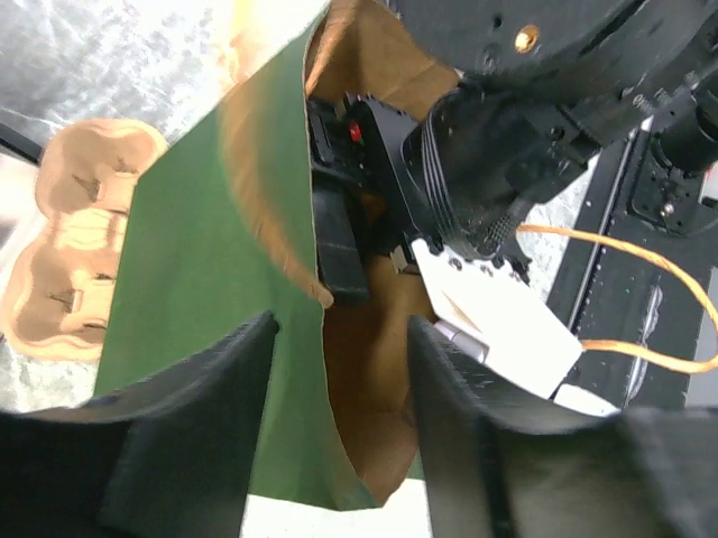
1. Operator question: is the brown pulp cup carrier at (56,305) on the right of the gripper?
no
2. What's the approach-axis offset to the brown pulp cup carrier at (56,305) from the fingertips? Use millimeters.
121 millimeters
